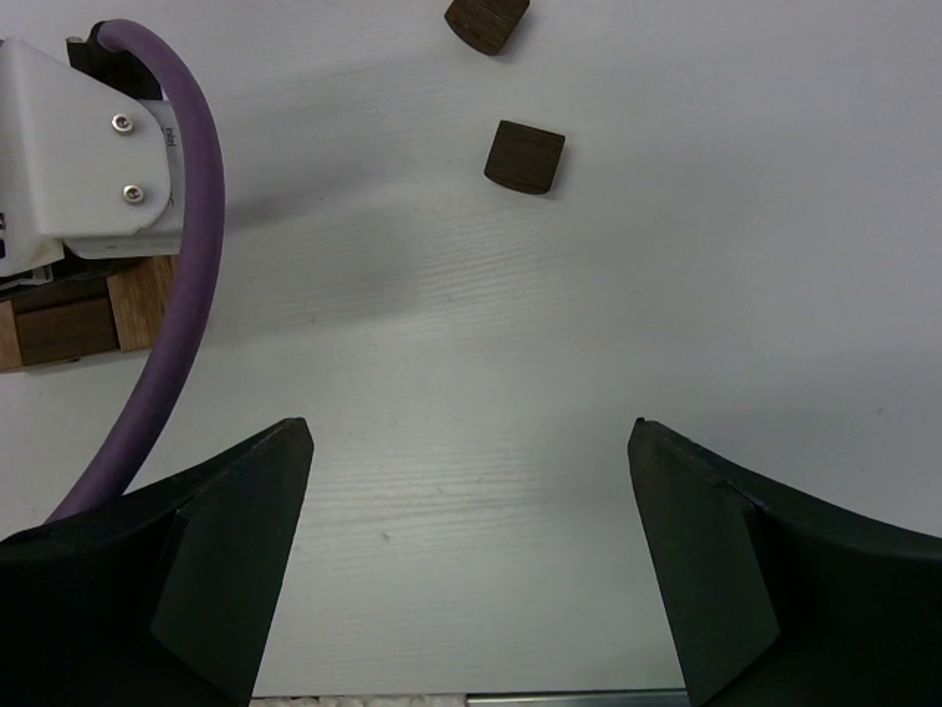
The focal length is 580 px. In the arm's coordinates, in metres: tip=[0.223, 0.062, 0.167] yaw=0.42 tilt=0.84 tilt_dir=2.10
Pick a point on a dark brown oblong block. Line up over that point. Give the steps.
Dark brown oblong block: pixel (524, 153)
Going straight down, the gripper lands at: (509, 381)
Offset right in the image ≈ 0.010 m
Offset up in the image ≈ 0.117 m
Image right, in the arm's axes = (cos(yaw), sin(yaw)) = (cos(0.42), sin(0.42)) = (0.913, 0.408)
Image up, in the arm's axes = (-sin(yaw), cos(yaw)) = (-0.408, 0.913)
Move = offset right · image right + offset up · image up = 0.010 · (0.913, 0.408) + 0.117 · (-0.408, 0.913) = (-0.039, 0.111) m
New position = tip + move = (0.223, 0.062) + (-0.039, 0.111) = (0.184, 0.173) m
Length of the move = √((-0.039)² + 0.111²) = 0.118 m
Lined up to begin with (within 0.02 m)? 0.118 ≥ 0.02, so no
